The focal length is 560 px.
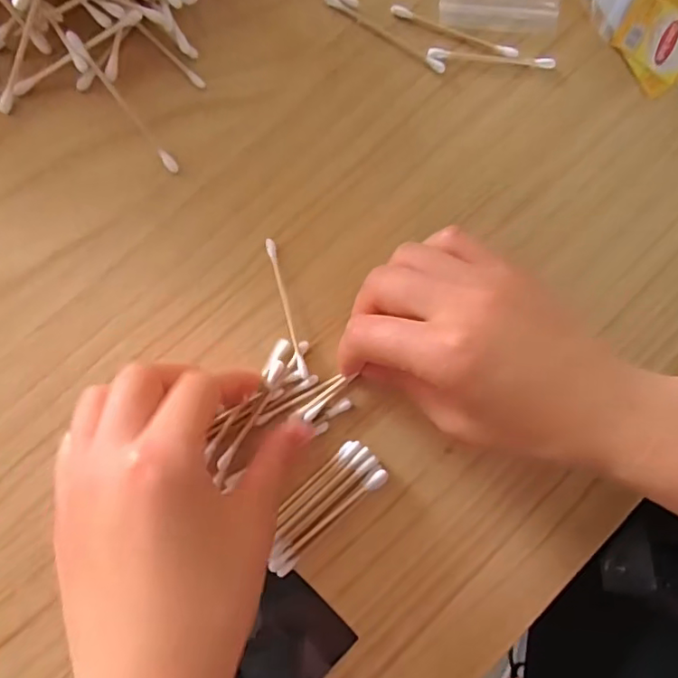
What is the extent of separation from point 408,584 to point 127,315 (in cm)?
19.5

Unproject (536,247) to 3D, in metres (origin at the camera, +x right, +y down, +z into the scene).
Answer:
(0.107, -0.050, 0.302)

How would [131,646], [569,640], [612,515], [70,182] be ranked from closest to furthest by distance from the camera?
[131,646] < [70,182] < [612,515] < [569,640]

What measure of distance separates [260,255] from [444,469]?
145 millimetres

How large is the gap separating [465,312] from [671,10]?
0.237 metres

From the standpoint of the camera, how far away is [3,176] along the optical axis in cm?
26.7

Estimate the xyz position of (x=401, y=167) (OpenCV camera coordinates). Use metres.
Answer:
(0.033, -0.089, 0.291)

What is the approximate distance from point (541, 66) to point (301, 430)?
230 millimetres

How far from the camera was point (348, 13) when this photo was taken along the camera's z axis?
28.8cm

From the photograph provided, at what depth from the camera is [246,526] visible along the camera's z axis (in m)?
0.209

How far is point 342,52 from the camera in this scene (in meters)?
0.288

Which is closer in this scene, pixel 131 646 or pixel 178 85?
pixel 131 646

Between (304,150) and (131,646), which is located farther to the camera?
(304,150)

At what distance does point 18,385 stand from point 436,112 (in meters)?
0.245

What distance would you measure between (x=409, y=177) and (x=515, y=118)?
0.068m

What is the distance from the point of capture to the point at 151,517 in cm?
18.7

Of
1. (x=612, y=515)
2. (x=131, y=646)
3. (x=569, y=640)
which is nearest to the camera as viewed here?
(x=131, y=646)

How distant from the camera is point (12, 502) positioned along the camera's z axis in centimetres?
26.5

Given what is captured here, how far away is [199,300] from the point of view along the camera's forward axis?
0.915ft

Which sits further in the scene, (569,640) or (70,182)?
(569,640)

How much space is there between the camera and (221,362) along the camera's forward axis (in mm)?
279

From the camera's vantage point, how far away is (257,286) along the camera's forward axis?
0.925 feet

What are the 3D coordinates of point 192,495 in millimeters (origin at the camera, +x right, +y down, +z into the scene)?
(-50, 54, 194)
